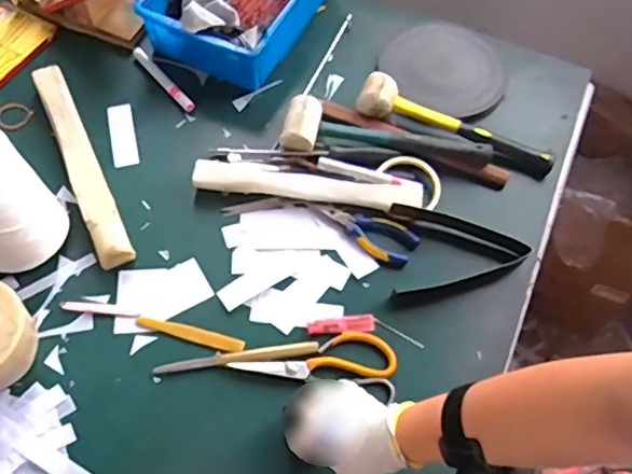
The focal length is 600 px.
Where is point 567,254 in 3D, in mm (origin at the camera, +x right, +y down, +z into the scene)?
(529, 37, 1269)

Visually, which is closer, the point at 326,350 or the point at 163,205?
the point at 326,350

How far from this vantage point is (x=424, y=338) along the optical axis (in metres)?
0.729

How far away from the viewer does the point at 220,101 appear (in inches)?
35.51

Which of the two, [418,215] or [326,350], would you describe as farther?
[418,215]

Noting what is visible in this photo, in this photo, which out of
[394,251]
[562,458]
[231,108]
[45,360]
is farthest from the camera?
[231,108]

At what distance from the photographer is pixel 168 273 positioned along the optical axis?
75.3 cm

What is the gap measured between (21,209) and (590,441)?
2.031 ft

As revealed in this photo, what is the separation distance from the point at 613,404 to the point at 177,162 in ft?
2.061

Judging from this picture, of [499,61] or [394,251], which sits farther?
[499,61]

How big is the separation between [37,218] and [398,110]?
0.506 meters

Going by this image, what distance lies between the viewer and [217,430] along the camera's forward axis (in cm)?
66.3

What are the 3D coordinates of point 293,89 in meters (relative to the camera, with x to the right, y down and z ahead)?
(-0.035, -0.235, 0.965)

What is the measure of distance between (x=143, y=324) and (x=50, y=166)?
28.1 cm

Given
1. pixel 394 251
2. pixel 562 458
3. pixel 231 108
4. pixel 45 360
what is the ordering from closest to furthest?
1. pixel 562 458
2. pixel 45 360
3. pixel 394 251
4. pixel 231 108

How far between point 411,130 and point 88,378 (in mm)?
547

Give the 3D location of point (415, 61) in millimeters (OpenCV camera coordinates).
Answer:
(155, -272, 936)

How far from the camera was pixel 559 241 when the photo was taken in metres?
1.271

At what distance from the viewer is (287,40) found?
0.929 meters

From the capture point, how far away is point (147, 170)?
830mm

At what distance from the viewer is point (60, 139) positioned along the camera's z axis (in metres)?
0.832

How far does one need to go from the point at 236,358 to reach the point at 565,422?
1.282 feet

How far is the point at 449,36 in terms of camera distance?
95.4 centimetres
